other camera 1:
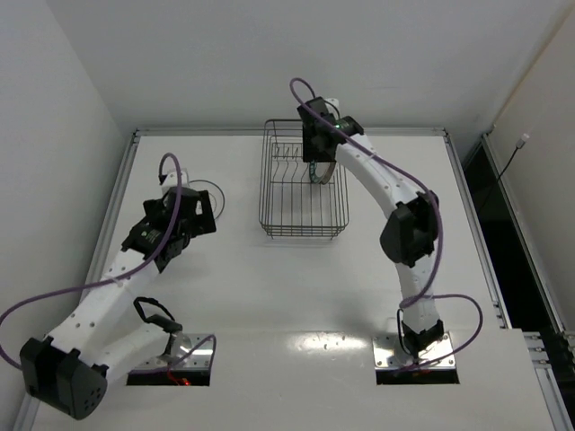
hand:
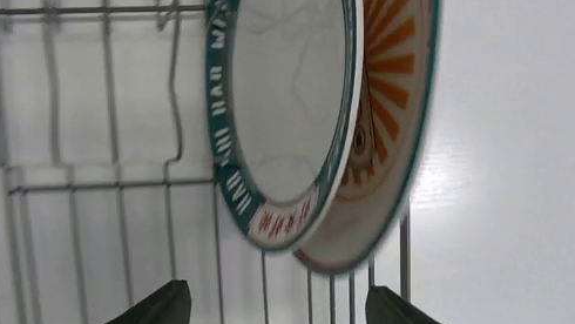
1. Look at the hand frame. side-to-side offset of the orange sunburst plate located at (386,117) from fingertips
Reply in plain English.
It comes to 39 mm right.
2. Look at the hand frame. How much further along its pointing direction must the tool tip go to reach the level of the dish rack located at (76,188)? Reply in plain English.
Approximately 143 mm.
